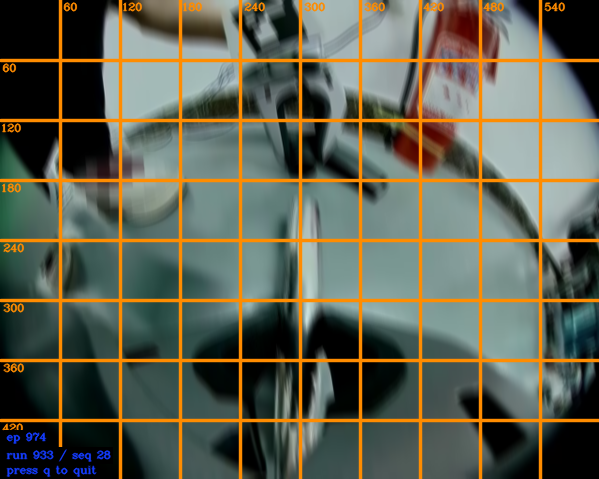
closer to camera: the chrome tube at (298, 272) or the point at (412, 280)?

the chrome tube at (298, 272)

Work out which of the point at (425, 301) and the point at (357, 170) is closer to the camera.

the point at (425, 301)

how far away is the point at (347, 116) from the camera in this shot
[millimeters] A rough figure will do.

about 310 mm

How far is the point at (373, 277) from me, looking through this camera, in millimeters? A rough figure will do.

about 138 mm

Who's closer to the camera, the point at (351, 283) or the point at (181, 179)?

the point at (351, 283)

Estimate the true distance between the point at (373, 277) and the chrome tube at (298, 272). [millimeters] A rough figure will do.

about 87 mm

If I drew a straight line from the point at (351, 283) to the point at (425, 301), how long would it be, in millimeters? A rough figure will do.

about 98 mm

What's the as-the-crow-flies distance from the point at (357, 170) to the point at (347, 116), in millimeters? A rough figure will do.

about 273 mm

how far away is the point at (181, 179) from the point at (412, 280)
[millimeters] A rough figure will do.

about 356 mm

